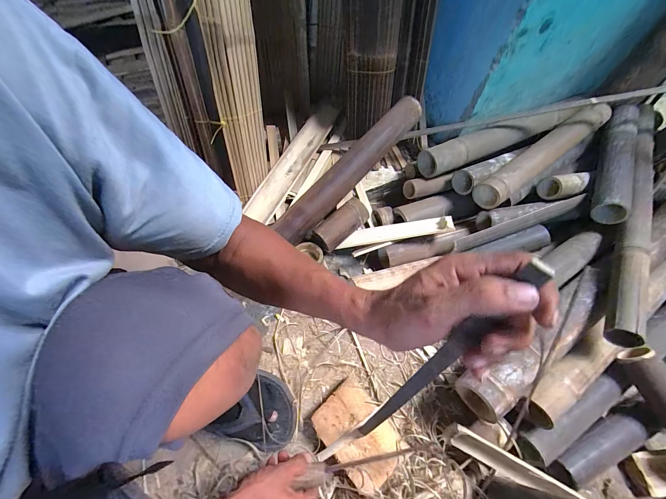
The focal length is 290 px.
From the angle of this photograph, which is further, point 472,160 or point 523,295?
point 472,160

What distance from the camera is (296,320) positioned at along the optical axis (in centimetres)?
66.0

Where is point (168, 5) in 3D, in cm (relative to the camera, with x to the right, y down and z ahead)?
(-24.8, -36.7, 42.9)

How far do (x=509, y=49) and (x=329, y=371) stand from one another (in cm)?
80.3

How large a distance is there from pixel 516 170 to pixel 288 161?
554mm

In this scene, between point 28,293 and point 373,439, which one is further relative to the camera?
point 373,439

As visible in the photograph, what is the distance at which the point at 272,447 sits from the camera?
522 millimetres

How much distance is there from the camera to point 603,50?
2.491 feet

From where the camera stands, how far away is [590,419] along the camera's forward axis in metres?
0.53

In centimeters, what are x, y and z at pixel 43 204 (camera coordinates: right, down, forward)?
(-16.7, -2.6, 16.5)

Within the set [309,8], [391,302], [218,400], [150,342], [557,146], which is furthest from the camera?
[309,8]

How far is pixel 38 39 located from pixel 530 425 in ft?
2.49

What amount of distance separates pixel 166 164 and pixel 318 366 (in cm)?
51.2

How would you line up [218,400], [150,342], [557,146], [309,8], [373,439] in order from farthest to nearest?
[309,8]
[557,146]
[373,439]
[218,400]
[150,342]

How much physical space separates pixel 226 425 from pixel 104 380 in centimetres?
43.5

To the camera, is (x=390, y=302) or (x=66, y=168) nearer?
(x=66, y=168)

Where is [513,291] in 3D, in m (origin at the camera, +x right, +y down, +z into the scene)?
(0.113, 0.026, 0.178)

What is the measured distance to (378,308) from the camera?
0.761 feet

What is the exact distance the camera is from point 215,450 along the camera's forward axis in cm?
52.6

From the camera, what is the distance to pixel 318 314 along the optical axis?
11.69 inches

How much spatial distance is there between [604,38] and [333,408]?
3.595 feet

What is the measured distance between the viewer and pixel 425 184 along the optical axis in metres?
0.74

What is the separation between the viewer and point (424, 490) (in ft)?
1.61
